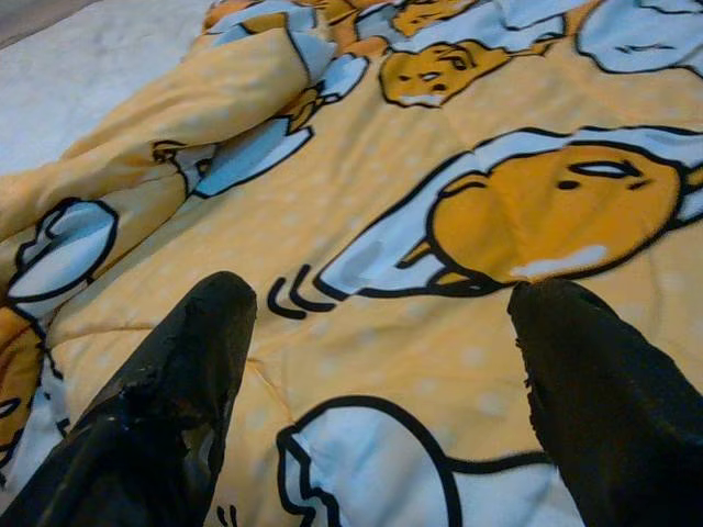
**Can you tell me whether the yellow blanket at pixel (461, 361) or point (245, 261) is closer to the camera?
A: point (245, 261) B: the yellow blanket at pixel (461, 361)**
B: the yellow blanket at pixel (461, 361)

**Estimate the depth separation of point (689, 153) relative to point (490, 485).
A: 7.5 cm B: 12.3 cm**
A: 7.5 cm

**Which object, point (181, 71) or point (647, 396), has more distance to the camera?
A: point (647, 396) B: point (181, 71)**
B: point (181, 71)

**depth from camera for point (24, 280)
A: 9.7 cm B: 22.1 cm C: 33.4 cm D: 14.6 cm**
C: 33.4 cm

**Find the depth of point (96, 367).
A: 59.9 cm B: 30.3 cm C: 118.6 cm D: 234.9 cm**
B: 30.3 cm

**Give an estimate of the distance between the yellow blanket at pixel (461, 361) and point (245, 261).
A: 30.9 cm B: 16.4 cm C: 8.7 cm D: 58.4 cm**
B: 16.4 cm

